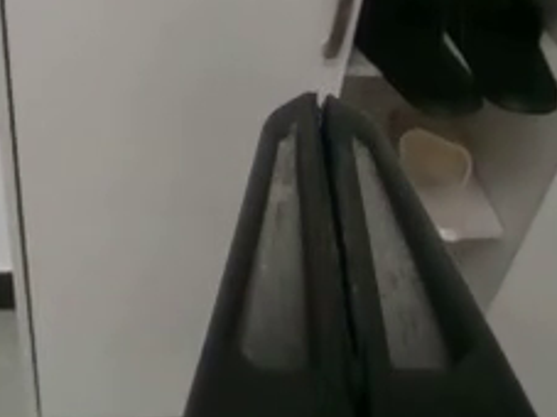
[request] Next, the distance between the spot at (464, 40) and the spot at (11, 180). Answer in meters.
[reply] About 0.371 meters.
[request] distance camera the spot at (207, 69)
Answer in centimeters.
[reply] Looks like 51.4 centimeters.
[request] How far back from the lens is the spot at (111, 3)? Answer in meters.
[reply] 0.467 meters.
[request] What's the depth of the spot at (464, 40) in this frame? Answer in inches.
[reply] Its depth is about 25.8 inches.
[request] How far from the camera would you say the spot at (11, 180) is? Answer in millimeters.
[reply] It's 540 millimeters away.
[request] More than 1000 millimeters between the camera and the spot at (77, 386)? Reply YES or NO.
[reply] NO
